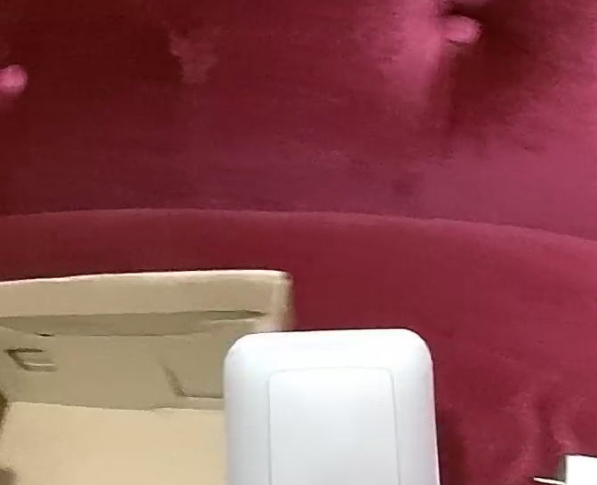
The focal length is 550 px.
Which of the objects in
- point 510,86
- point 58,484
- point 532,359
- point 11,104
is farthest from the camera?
point 11,104

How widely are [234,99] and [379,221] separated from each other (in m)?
0.14

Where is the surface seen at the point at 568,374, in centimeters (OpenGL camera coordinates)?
(16.7, -7.4, -30.3)

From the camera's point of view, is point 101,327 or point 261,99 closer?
point 101,327

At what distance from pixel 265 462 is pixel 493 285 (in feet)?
0.98

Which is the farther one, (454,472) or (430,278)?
(430,278)

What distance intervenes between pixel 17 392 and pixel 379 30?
1.098 feet

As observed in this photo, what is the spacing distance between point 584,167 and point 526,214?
2.41 inches

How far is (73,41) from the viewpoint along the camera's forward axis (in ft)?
1.28

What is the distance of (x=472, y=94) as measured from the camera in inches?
14.55

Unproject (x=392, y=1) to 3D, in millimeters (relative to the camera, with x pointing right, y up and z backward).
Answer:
(58, 168, -345)

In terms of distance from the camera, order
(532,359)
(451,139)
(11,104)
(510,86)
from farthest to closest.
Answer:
(11,104) > (451,139) > (510,86) > (532,359)

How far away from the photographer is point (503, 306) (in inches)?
13.65

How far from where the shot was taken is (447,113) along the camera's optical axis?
0.38m

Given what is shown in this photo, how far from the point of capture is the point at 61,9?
1.240 feet

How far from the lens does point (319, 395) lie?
10.5 cm

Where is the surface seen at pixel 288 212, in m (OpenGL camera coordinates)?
(-0.008, 0.024, -0.446)

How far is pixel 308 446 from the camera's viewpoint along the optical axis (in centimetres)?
10.0

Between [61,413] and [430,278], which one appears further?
[430,278]

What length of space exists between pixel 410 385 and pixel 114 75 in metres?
0.37

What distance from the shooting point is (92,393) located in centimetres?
30.6

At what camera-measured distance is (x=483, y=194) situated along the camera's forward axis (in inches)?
15.94

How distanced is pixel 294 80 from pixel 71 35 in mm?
180
